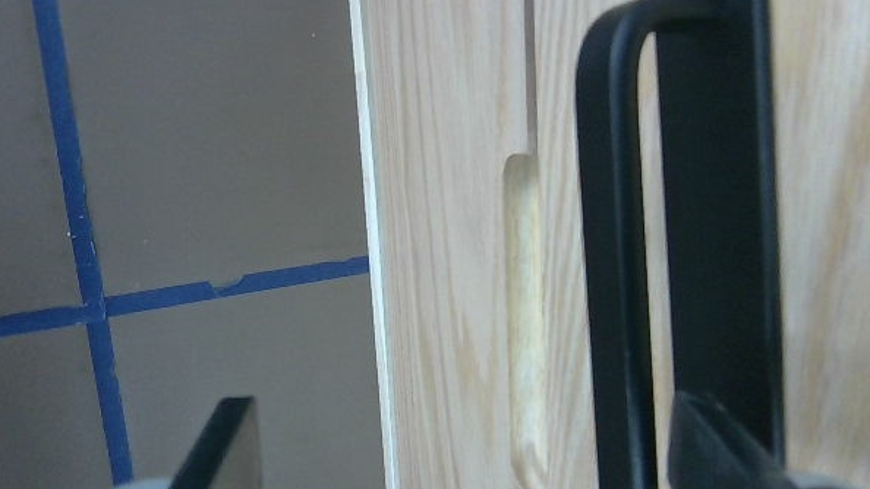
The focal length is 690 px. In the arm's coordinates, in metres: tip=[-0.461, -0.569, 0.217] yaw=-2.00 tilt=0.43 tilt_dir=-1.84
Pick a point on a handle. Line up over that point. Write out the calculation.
Handle: pixel (614, 270)
Where the gripper would land: (274, 275)
Error right in the picture ≈ 0.023 m
Error up in the picture ≈ 0.036 m
Picture right, in the arm's axes = (cos(yaw), sin(yaw)) = (cos(-2.00), sin(-2.00)) = (-0.416, -0.909)
Picture up, in the arm's axes = (-sin(yaw), cos(yaw)) = (0.909, -0.416)
Move = error right × picture right + error up × picture up = 0.023 × (-0.416, -0.909) + 0.036 × (0.909, -0.416) = (0.023, -0.036) m
Goal = tip + move = (-0.461, -0.569) + (0.023, -0.036) = (-0.438, -0.605) m
Length of the move = √(0.023² + (-0.036)²) = 0.043 m
Lined up already (within 0.02 m)? 0.043 ≥ 0.02, so no
